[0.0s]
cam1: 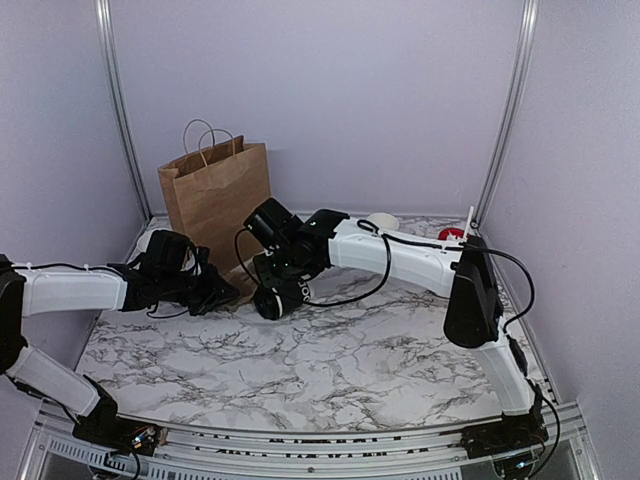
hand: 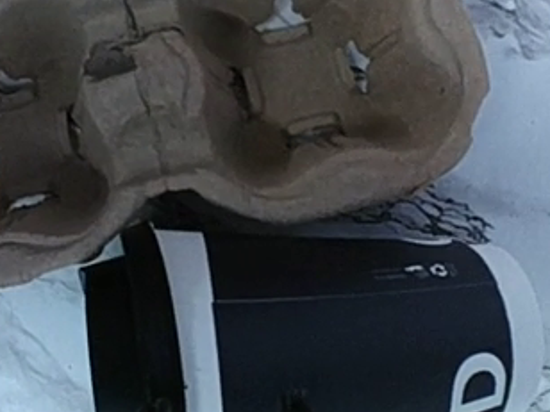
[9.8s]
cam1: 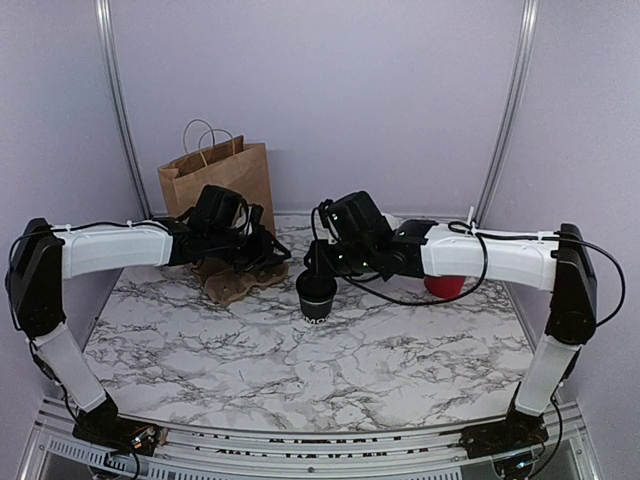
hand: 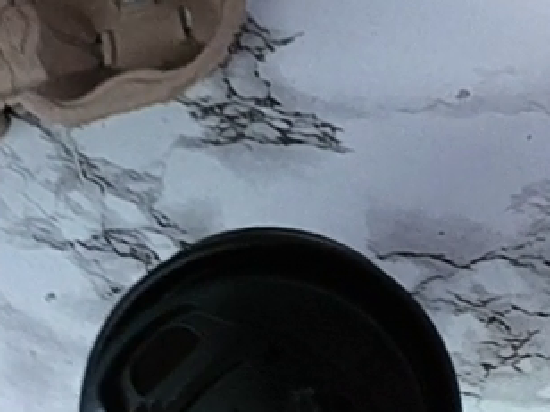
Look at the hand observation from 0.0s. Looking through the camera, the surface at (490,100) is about 24cm away.
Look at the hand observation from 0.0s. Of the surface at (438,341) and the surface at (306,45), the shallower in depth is the surface at (438,341).
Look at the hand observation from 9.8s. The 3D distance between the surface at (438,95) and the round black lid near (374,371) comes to 16cm.
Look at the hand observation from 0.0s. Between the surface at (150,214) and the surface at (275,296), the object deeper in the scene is the surface at (150,214).
